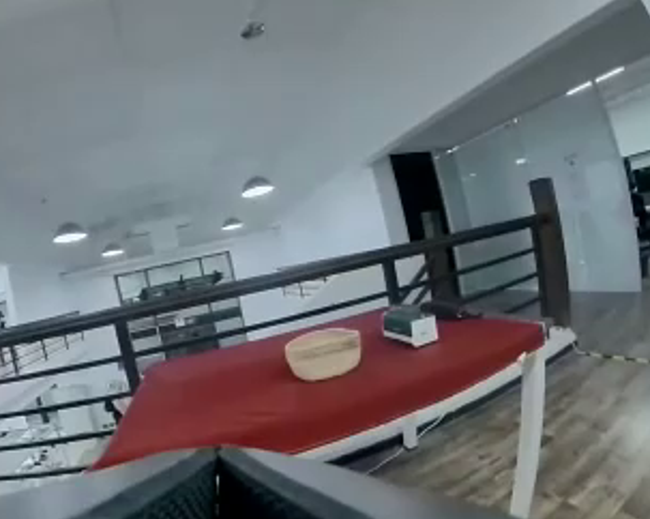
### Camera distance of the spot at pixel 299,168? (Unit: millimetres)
6055 mm

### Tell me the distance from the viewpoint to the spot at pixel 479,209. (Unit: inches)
215.3 in

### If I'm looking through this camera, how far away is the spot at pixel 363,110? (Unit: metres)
4.126 m

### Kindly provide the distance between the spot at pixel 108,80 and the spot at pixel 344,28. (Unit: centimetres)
289.3 cm

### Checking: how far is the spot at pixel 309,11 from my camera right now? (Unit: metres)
3.231 m

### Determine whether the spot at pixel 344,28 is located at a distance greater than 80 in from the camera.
Yes

